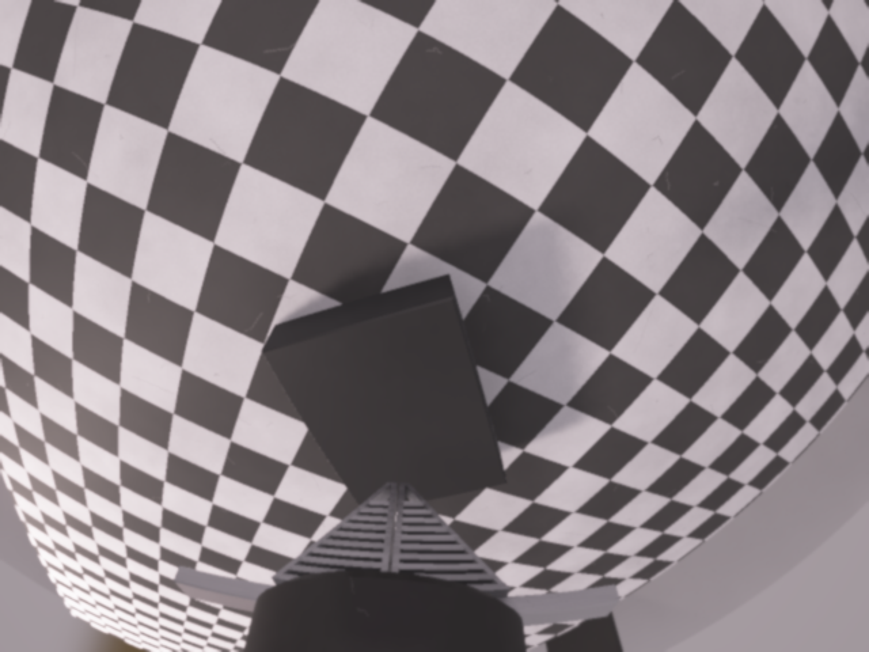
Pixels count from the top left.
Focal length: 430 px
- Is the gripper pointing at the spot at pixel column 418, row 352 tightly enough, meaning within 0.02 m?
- Nope
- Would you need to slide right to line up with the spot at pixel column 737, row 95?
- Yep
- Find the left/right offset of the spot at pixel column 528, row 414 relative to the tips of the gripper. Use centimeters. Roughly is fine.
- I'd say 6 cm to the right.
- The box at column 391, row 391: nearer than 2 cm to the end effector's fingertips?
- Nope
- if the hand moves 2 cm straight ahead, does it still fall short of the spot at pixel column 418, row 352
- Yep
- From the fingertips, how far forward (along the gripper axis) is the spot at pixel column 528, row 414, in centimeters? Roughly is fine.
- 6 cm.
